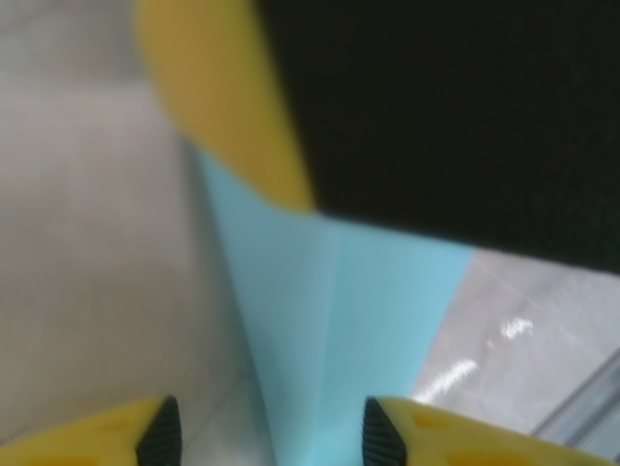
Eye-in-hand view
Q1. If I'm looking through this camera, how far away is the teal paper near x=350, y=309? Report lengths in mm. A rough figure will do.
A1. 123

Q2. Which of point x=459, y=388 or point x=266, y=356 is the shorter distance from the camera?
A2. point x=266, y=356

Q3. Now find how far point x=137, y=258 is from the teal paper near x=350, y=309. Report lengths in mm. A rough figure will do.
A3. 54

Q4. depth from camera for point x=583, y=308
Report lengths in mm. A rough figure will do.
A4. 185

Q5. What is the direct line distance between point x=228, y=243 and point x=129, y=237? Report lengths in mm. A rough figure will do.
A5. 20

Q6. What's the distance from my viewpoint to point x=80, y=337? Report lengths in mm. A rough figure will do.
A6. 88

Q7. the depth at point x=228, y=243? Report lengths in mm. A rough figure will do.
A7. 103

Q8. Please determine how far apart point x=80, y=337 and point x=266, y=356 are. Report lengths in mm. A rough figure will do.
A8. 40

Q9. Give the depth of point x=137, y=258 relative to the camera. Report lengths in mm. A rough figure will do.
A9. 93

